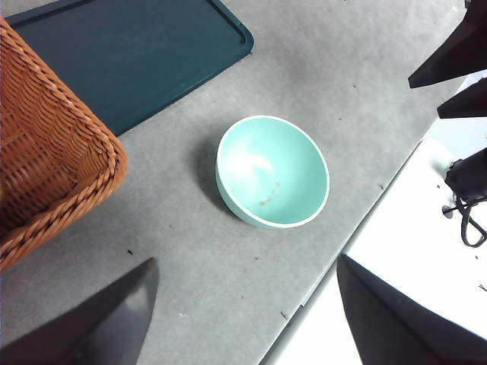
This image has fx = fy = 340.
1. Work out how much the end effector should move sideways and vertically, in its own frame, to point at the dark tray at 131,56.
left: 0.133 m; up: 0.068 m
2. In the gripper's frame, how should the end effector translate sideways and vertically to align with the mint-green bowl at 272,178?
right: 0.026 m; down: 0.063 m
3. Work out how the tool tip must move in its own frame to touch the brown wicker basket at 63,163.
left: 0.166 m; down: 0.020 m; forward: 0.190 m
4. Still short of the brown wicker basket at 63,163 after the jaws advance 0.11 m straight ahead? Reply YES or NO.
YES
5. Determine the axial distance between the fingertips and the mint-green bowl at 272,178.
0.270 m
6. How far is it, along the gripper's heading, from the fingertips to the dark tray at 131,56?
0.308 m
